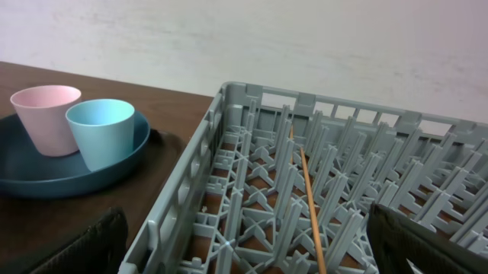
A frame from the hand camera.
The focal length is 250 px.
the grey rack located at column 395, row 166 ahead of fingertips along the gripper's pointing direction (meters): 0.299
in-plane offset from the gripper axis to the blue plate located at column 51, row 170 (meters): left 0.254 and down 0.105
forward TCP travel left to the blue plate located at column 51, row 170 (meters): 0.203
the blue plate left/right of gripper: left
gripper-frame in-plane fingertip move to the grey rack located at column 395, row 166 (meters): right 0.266 and down 0.155
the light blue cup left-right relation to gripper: left
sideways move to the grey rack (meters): right 0.266
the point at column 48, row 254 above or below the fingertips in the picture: below
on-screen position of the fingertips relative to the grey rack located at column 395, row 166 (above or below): below
